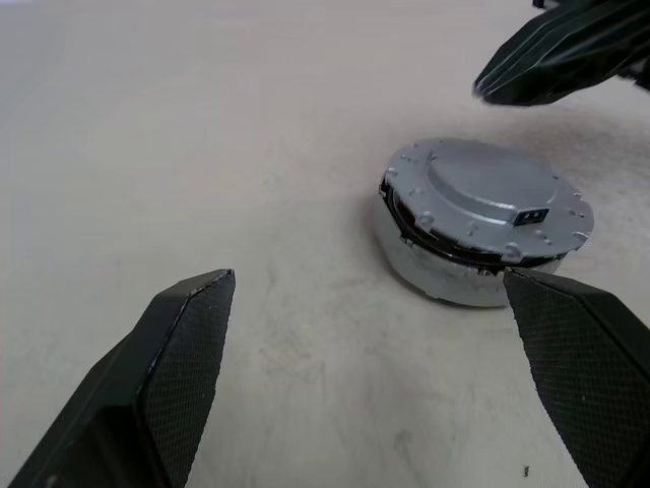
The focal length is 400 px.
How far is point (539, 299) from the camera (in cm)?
8.6
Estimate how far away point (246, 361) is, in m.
0.153
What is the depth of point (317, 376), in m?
0.149
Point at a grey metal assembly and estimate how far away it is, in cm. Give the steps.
Pixel: (465, 208)
Opposite edges: (376, 197), (571, 251)
Size in the image = √((571 - 376)² + (251 - 197)²) = 202 px
Physical size ≈ 7.6 cm
Depth = focal length · physical size / size in the image = 400 · 7.6 / 202 = 15.0 cm
